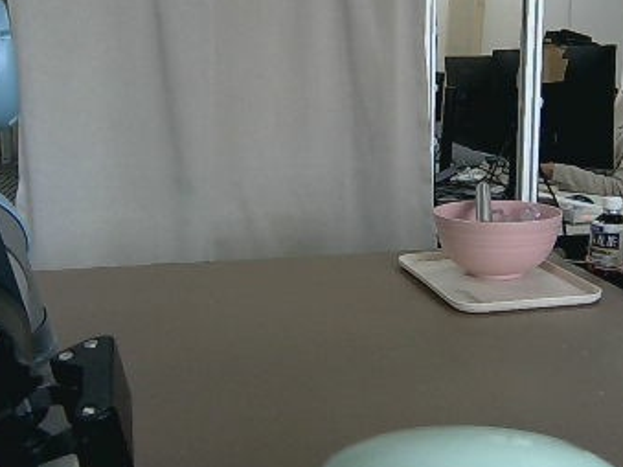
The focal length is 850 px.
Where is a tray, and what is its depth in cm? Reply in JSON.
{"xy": [552, 284], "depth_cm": 124.0}
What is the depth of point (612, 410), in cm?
80.3
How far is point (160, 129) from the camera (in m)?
1.888
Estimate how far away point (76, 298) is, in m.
1.179
